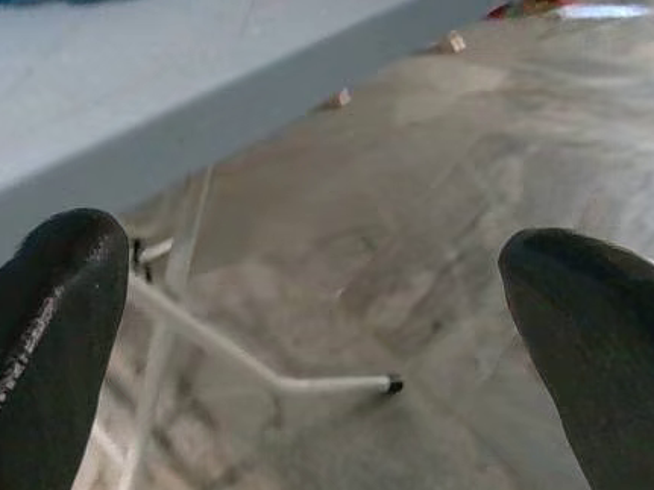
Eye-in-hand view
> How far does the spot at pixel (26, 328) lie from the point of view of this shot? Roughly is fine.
Its depth is about 6 cm.
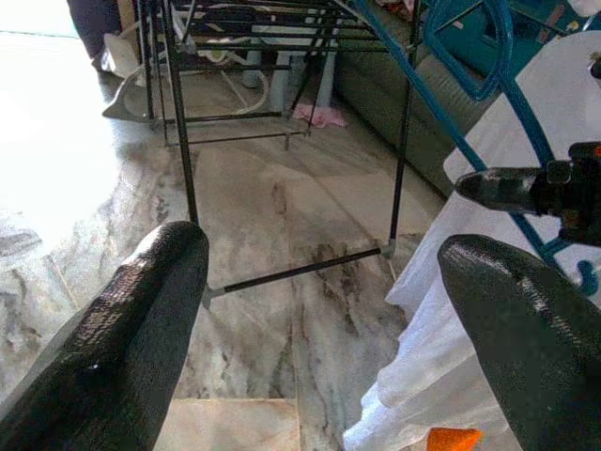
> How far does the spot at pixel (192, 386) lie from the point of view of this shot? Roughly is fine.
Its depth is about 78 cm.
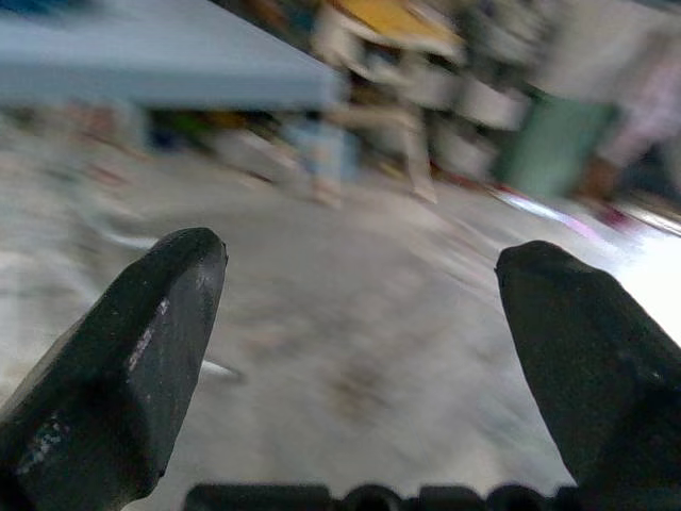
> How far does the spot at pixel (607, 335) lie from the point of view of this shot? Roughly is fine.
Its depth is about 6 cm.
